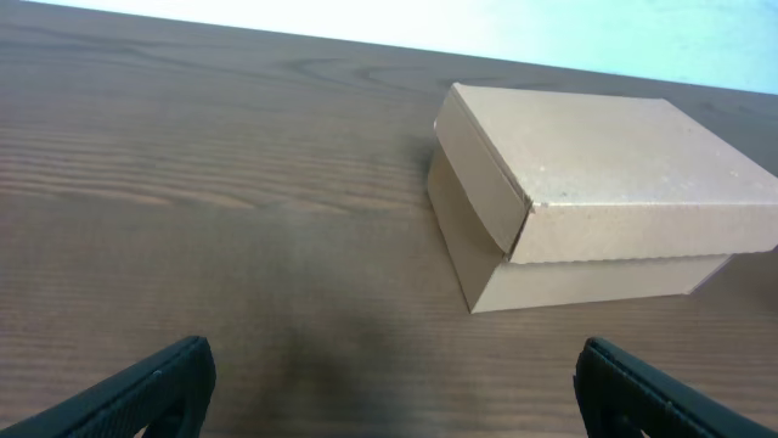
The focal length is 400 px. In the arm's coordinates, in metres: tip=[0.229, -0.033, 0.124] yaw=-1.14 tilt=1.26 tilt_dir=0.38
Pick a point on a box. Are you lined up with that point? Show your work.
Box: pixel (601, 202)
Where the gripper would land if lowered straight down: below the picture
Offset right in the picture ≈ 0.115 m
Offset up in the picture ≈ 0.109 m
Picture right, in the arm's axes = (cos(yaw), sin(yaw)) = (cos(-1.14), sin(-1.14)) = (0.418, -0.909)
Picture up, in the arm's axes = (-sin(yaw), cos(yaw)) = (0.909, 0.418)
Move = offset right × picture right + offset up × picture up = 0.115 × (0.418, -0.909) + 0.109 × (0.909, 0.418) = (0.147, -0.059) m
Goal = tip + move = (0.229, -0.033) + (0.147, -0.059) = (0.376, -0.092) m
Distance to move = √(0.147² + (-0.059)²) = 0.158 m
Lined up (within 0.02 m)? 0.158 ≥ 0.02, so no
